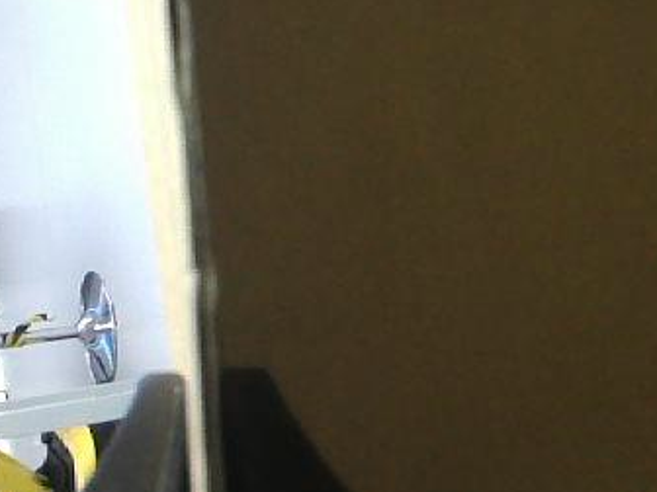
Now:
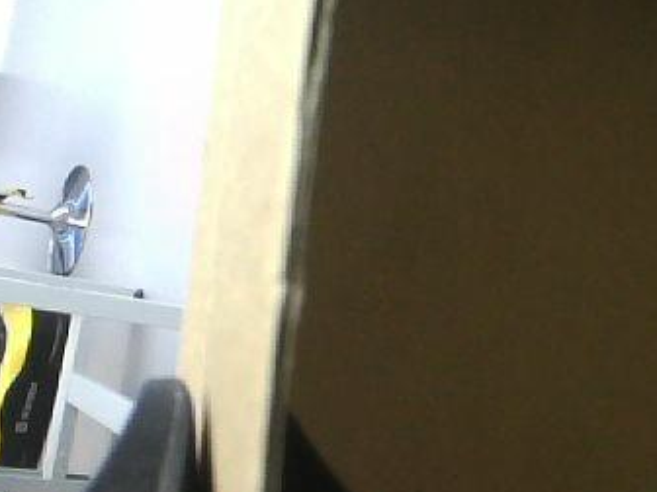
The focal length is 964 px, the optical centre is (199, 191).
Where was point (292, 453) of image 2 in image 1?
on the gripper
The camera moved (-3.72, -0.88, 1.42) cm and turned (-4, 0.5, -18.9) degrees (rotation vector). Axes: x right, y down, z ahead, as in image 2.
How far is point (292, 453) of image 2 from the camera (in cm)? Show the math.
In image 1: it moves with the camera, so can't triangulate
Depth: about 9.4 cm
